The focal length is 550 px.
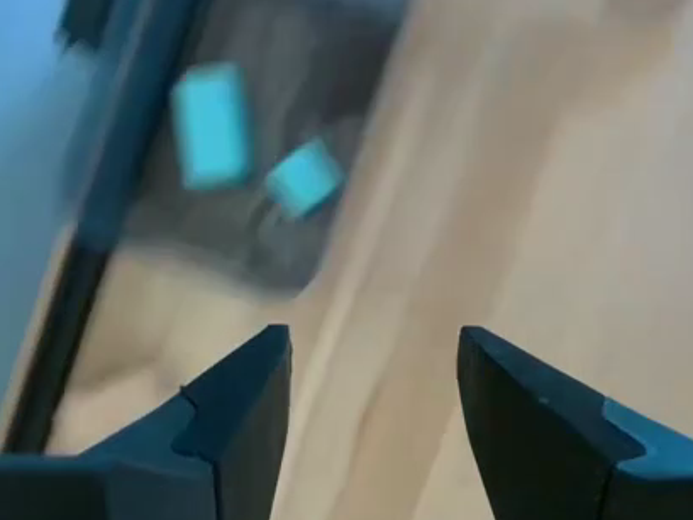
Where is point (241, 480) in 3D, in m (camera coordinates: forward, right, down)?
(0.066, -0.013, 0.027)

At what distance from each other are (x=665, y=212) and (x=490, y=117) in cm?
12.1

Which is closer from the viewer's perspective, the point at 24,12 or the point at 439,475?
the point at 439,475

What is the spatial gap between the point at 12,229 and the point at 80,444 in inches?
40.08

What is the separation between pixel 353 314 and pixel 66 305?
0.615ft

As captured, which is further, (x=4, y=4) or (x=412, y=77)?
(x=4, y=4)

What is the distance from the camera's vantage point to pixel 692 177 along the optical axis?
34.1 cm

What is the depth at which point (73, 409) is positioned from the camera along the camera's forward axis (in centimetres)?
33.7

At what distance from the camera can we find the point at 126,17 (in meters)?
0.296

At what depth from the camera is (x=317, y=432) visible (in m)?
0.353

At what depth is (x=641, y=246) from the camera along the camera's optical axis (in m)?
0.343

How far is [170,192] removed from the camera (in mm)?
354

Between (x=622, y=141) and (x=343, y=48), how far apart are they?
18.4 centimetres

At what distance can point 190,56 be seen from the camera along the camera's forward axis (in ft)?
1.148

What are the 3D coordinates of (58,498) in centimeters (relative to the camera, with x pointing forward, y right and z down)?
(3.5, -1.9, 1.6)

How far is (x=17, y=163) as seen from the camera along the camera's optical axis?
1.182 m

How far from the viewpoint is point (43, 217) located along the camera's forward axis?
3.877 ft

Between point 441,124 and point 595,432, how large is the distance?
0.997 ft

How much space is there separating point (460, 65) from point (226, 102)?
14.8 cm

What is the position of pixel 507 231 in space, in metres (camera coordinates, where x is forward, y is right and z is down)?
(0.347, 0.100, -0.018)
